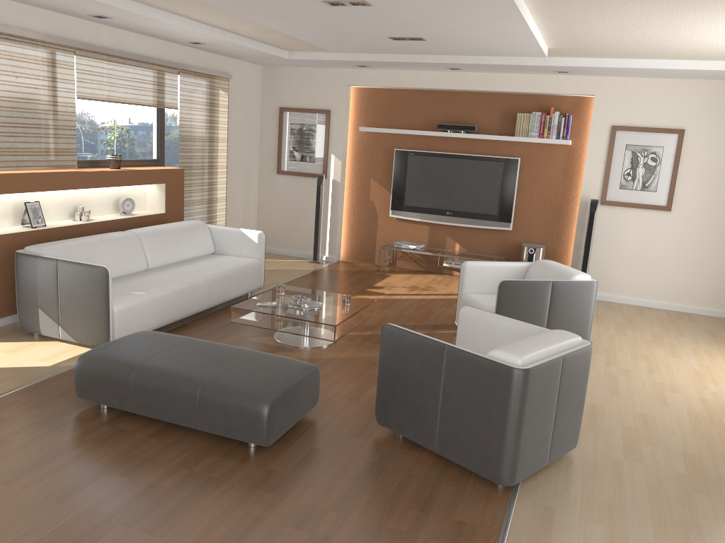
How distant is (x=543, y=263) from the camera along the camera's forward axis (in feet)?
18.2

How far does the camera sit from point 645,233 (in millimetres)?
7066

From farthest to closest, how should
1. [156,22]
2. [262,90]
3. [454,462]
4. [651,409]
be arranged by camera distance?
[262,90] > [156,22] > [651,409] > [454,462]

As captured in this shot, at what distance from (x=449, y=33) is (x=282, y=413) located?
3.26 m

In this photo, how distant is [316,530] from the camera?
2700mm

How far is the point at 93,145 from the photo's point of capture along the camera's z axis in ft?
20.1

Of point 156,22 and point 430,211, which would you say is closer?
point 156,22

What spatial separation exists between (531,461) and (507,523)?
40 cm

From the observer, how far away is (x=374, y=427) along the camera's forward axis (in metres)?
3.70

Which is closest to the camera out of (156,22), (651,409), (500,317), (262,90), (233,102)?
(500,317)

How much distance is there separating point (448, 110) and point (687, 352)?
3.99 m

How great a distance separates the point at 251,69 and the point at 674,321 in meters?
5.88

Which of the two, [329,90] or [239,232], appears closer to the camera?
[239,232]

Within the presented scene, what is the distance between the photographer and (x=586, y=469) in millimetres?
3388

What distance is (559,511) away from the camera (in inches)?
117

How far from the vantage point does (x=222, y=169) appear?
25.6ft

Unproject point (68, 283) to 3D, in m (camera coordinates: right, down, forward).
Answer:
(-2.12, 0.09, 4.53)

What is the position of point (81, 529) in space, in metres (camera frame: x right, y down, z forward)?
(-1.16, 1.07, 2.60)

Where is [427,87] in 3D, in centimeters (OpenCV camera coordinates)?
(79, -225, 765)

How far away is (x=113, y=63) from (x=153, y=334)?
3161 mm

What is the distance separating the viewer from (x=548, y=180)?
24.8ft

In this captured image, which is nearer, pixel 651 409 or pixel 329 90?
pixel 651 409

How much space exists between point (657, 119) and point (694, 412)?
379 cm
